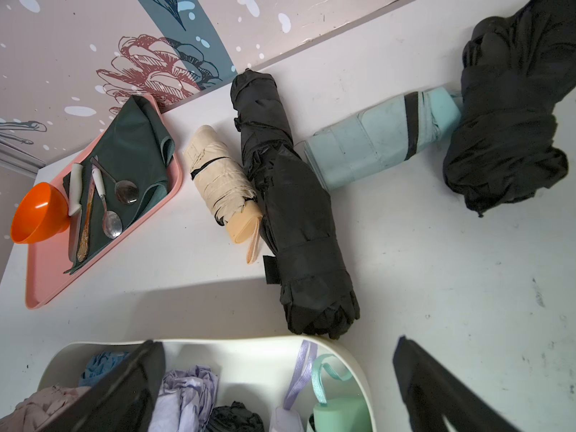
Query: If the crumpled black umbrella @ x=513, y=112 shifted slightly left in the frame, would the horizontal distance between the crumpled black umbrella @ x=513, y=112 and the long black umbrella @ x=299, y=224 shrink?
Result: yes
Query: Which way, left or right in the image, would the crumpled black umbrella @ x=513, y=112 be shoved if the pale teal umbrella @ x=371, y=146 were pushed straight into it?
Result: right
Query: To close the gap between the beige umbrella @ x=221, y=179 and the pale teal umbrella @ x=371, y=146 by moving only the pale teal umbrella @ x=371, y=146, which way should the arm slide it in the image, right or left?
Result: left
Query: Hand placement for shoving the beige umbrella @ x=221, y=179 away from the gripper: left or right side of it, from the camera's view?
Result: right
